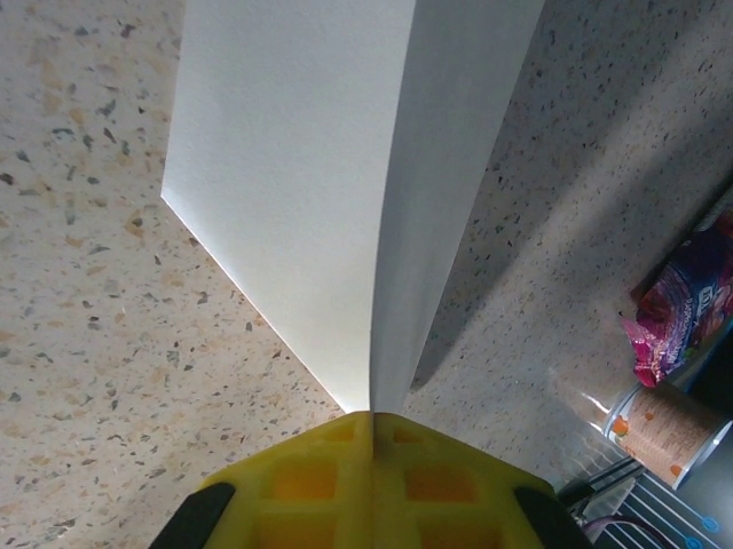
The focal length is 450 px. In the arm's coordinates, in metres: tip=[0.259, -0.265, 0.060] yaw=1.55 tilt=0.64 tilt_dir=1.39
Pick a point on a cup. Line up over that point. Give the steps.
Cup: at (664, 429)
Going straight down, the gripper lands at: (272, 319)
Gap right in the image ~ 0.298 m
Gap up in the image ~ -0.224 m
Image right, in the arm's axes = (cos(yaw), sin(yaw)) = (cos(1.55), sin(1.55)) = (0.021, 1.000)
Image up, in the arm's axes = (-sin(yaw), cos(yaw)) = (-1.000, 0.021)
Move = gap right * image right + gap up * image up = 0.298 * (0.021, 1.000) + (-0.224) * (-1.000, 0.021) = (0.230, 0.293) m
New position = tip + move = (0.259, -0.265) + (0.230, 0.293) = (0.489, 0.028) m
Length of the move = sqrt(0.230**2 + 0.293**2) = 0.372 m
Lined up already (within 0.02 m)? 0.372 >= 0.02, so no
